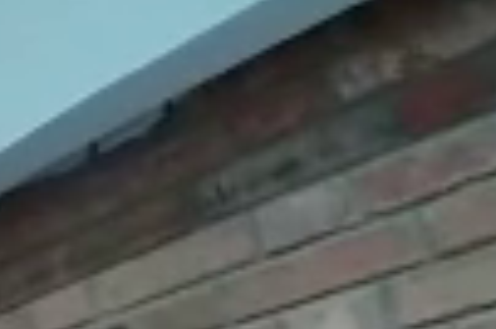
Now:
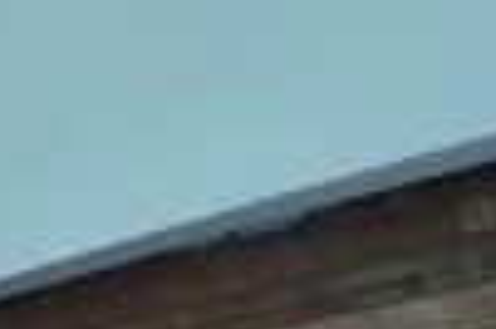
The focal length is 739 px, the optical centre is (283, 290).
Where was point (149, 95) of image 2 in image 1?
out of view
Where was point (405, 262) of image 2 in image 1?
[277, 148]
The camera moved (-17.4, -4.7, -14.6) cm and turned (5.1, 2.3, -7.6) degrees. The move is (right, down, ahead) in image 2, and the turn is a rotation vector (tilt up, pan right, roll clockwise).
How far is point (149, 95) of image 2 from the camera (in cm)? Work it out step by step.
Match in image 1: out of view, so can't triangulate
Depth by eye ≈ 96.3 cm
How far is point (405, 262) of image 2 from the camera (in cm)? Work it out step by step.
Match in image 1: (277, 148)
Lens distortion: small
Corrected for the turn = (277, 148) rotated by (-5.1, -2.3, 7.6) degrees = (262, 213)
Parallax in x = 262 - 405 = -143 px
Pixels from centre = 262 - 283 = -21 px
Depth = (focal length · move right - pixels from centre · move ahead) / parallax = (739 · (-17.4) - (-21) · (-14.6)) / (-143) = (-12858.6 - 306.6) / (-143) = -13165.2 / (-143) = 92.1 cm
